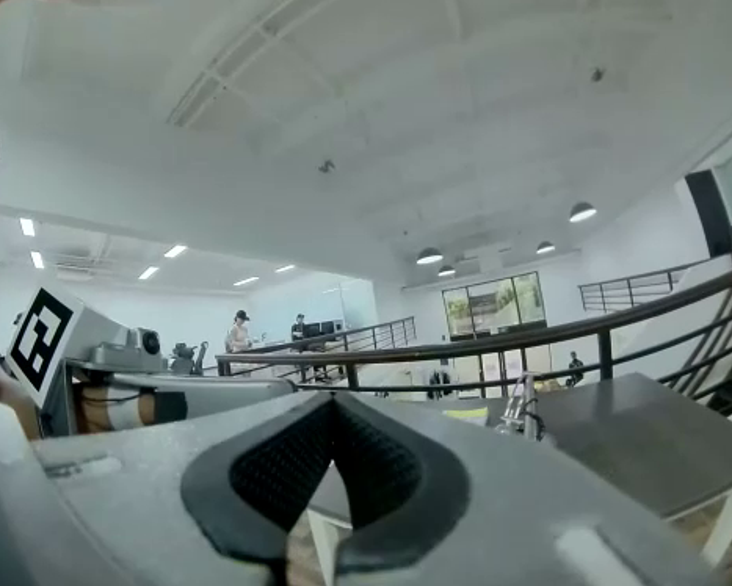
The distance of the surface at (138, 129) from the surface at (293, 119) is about one hundred seventy-four centimetres.
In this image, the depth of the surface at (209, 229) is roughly two hundred nineteen centimetres.
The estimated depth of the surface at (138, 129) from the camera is one hundred thirty-two centimetres.
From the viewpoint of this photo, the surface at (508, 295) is six hundred ninety centimetres away.
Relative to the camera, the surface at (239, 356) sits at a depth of one hundred ninety-four centimetres.
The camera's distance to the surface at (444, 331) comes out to seven hundred eighteen centimetres.
